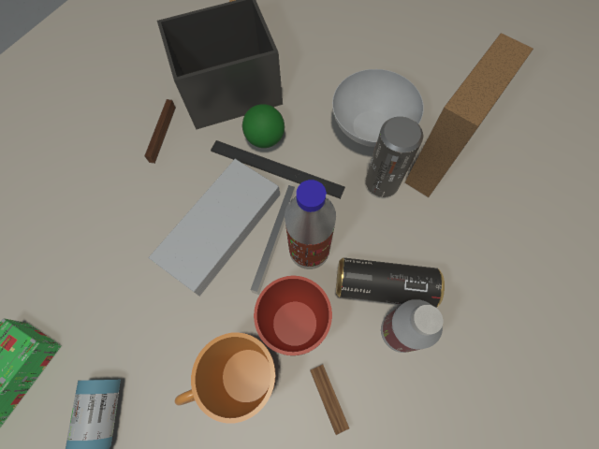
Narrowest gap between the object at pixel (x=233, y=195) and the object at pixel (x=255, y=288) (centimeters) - 1.1 cm
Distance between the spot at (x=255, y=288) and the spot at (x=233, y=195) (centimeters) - 13.9 cm
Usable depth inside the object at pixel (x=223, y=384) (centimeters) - 10.2 cm
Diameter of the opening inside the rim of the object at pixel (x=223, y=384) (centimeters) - 7.8 cm
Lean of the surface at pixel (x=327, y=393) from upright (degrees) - 90 deg
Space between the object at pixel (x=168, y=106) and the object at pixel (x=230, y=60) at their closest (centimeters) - 2.2 cm
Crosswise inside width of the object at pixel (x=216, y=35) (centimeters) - 11.2 cm
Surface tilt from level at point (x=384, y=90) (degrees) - 54 deg
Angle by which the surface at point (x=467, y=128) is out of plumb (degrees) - 0 deg
